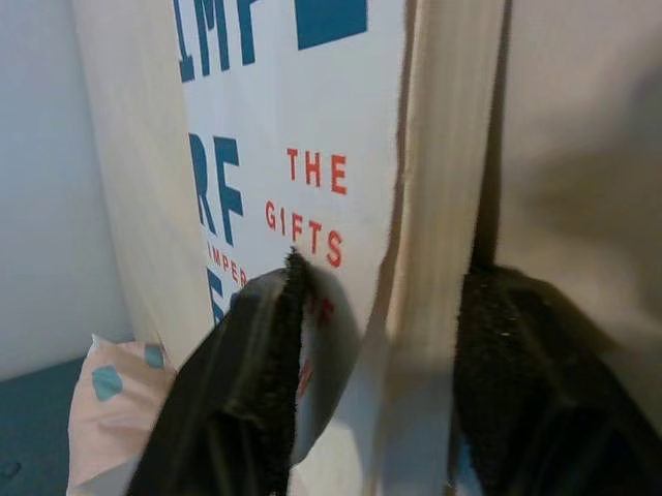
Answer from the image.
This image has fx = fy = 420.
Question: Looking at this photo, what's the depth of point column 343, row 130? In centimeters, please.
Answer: 8.5 centimeters.

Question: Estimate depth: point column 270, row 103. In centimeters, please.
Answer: 11.6 centimeters.

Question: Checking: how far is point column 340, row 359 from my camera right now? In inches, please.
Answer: 3.9 inches.

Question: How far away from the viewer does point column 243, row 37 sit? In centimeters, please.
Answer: 12.5 centimeters.

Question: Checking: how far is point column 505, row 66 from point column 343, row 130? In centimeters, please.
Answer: 3.2 centimeters.

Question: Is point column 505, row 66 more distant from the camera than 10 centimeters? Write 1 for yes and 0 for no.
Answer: 0

